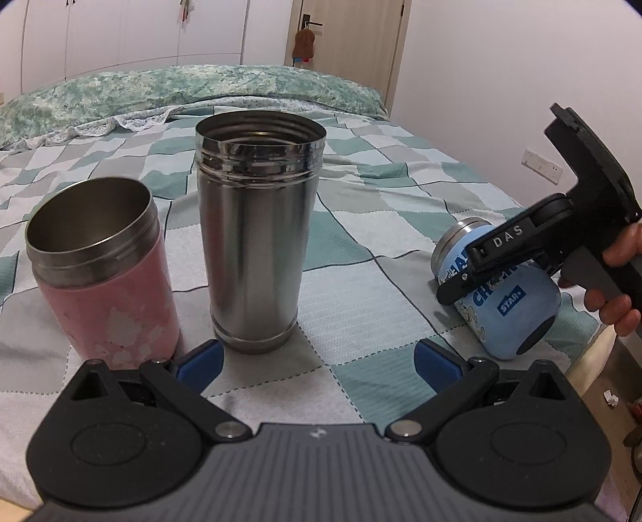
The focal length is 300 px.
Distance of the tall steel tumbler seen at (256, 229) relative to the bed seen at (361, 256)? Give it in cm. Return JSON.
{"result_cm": 18.0}

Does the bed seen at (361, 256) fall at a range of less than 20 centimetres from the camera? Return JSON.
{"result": false}

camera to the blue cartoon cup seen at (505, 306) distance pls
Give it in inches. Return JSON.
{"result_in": 7.2}

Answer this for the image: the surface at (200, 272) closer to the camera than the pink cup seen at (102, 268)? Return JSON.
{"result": false}

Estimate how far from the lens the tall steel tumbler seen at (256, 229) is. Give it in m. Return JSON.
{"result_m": 0.139}

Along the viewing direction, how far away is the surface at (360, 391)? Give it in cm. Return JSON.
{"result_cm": 18.1}

